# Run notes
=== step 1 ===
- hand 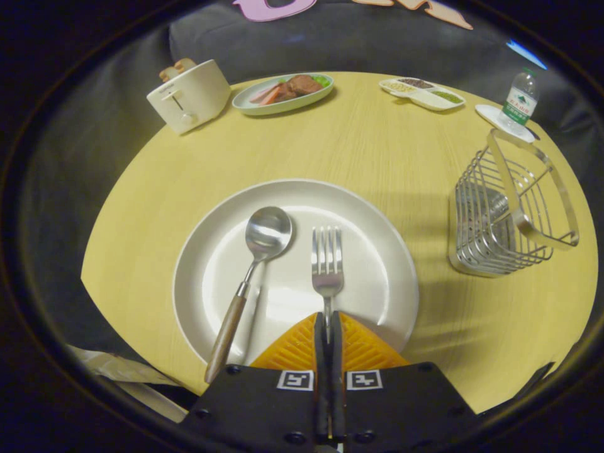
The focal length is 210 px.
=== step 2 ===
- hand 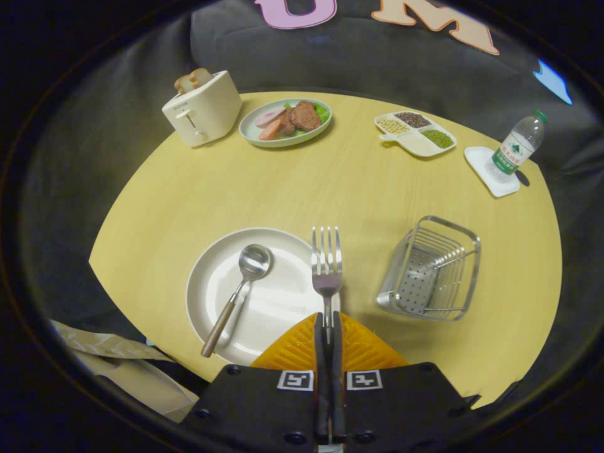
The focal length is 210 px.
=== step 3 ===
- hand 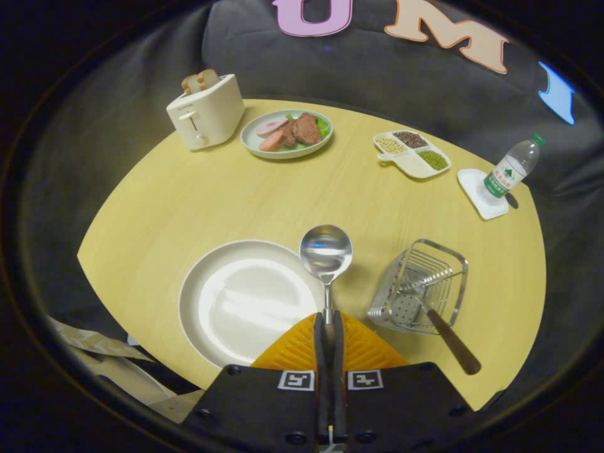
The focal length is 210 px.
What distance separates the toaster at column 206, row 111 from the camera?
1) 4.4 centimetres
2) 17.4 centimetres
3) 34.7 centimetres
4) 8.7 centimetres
3
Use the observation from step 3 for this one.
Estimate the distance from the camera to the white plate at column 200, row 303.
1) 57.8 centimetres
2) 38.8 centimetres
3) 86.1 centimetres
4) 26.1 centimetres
4
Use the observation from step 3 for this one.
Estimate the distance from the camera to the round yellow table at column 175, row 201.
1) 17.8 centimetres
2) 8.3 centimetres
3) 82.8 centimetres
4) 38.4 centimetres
4
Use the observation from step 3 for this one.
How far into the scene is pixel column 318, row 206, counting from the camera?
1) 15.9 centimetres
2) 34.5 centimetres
2
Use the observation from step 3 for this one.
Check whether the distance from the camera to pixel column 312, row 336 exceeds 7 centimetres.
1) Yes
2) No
1
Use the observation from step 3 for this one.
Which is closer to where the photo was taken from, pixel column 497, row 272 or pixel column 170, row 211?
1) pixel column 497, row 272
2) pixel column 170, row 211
1
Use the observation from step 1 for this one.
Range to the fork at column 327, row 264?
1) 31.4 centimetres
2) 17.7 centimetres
2
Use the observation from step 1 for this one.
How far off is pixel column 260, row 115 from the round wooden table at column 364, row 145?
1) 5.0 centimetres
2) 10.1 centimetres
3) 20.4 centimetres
3
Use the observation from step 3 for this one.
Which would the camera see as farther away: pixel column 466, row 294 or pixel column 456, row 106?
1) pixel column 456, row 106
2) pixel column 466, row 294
1
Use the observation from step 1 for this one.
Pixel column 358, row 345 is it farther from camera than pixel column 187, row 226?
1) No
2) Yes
1
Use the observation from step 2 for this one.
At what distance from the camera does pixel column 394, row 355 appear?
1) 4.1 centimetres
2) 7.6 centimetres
2
